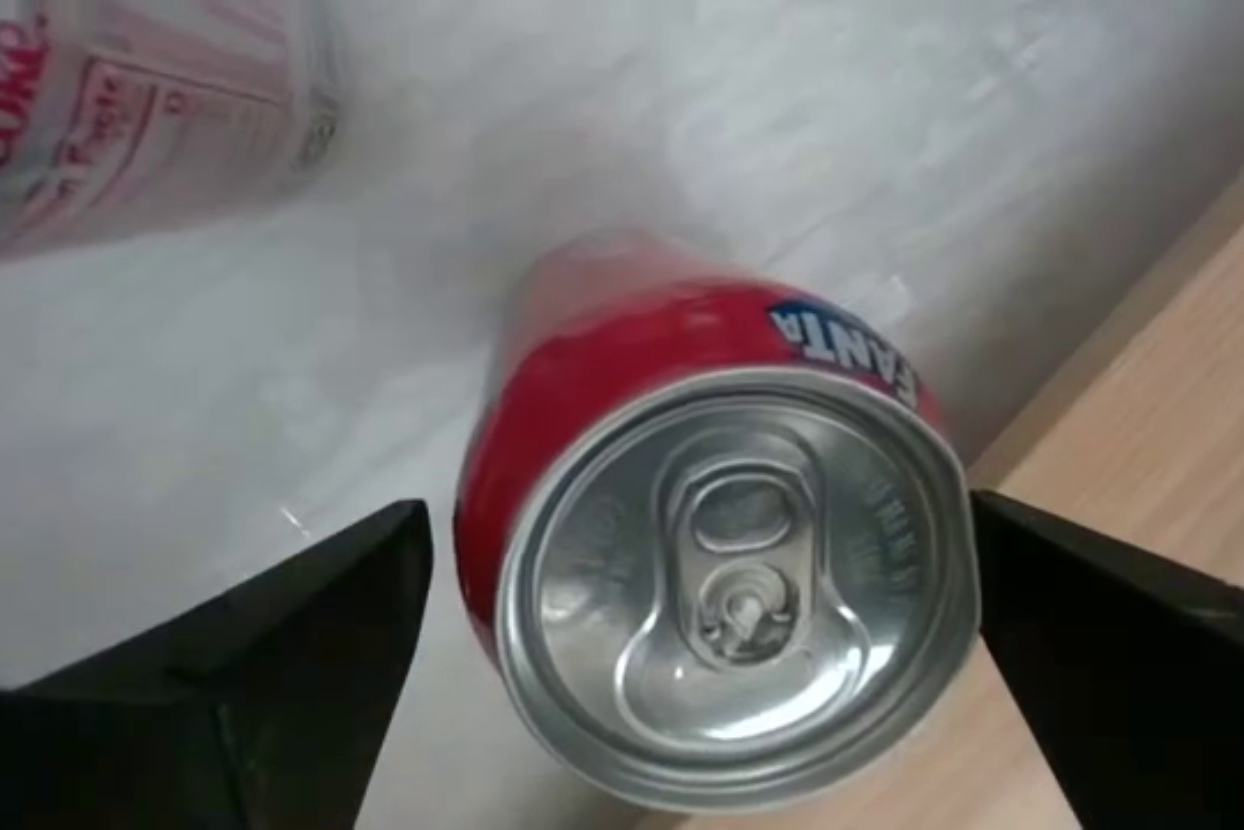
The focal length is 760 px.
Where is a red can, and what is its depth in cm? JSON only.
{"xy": [712, 519], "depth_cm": 8.6}
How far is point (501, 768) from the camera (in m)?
0.232
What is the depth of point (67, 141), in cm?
7.2
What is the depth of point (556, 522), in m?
0.083
